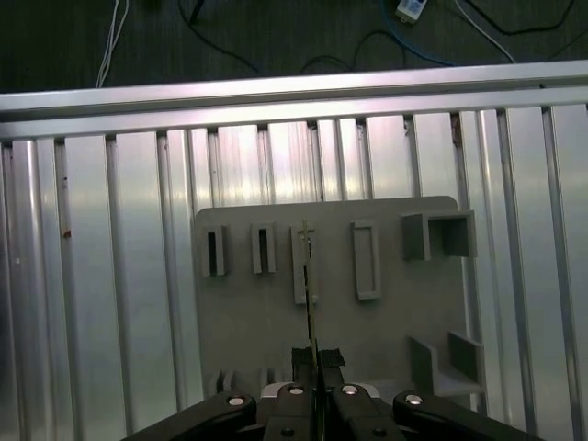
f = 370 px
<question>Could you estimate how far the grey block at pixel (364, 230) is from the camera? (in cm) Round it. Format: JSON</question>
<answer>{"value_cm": 27}</answer>
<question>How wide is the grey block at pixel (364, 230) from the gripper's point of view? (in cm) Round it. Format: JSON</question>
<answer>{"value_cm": 2}</answer>
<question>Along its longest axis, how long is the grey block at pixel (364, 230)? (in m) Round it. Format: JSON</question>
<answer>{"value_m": 0.06}</answer>
